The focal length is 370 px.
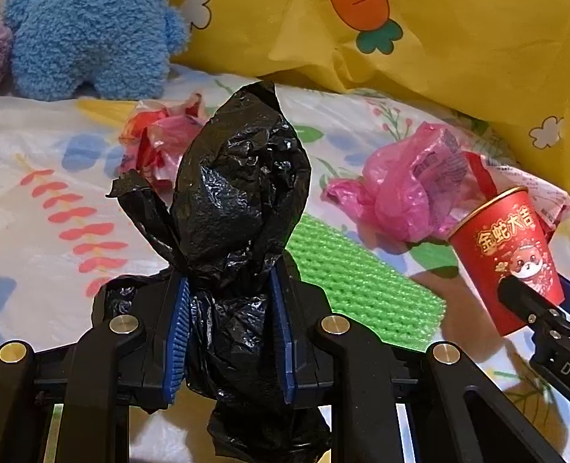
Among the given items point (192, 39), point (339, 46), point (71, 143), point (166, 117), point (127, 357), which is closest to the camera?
point (127, 357)

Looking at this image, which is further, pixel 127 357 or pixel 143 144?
pixel 143 144

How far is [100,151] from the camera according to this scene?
256mm

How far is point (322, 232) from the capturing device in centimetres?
23.8

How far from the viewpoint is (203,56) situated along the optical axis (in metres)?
0.382

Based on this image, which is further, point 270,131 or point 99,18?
point 99,18

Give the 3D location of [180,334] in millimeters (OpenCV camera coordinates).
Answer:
(-24, 25, 82)

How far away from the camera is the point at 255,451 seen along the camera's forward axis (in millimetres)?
99

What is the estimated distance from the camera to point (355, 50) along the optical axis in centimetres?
45.0

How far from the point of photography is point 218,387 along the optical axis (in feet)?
0.313

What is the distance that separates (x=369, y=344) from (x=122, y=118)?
283 millimetres

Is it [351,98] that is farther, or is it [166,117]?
[351,98]

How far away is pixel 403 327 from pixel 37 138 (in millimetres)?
285

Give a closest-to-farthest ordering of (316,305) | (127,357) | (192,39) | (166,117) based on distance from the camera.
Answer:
(127,357) → (316,305) → (166,117) → (192,39)

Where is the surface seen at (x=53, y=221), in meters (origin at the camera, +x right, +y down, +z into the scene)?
(-0.144, -0.002, 0.200)

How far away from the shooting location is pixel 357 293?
21.2cm

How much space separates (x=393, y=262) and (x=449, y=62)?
30.3 centimetres

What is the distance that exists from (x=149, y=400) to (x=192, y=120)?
0.591 ft

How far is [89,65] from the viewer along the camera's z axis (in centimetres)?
28.2

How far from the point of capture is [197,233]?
0.093 meters

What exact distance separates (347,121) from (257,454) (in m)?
0.379

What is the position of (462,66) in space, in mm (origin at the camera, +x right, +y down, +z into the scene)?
(242, -201, 410)

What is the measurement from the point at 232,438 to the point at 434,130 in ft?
0.812
